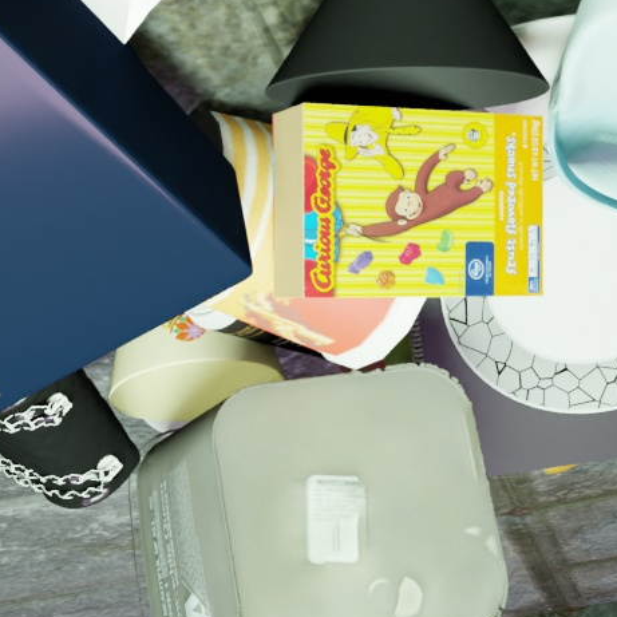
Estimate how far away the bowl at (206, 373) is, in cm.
82.9
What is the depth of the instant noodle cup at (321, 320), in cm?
65.3
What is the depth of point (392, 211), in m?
0.575
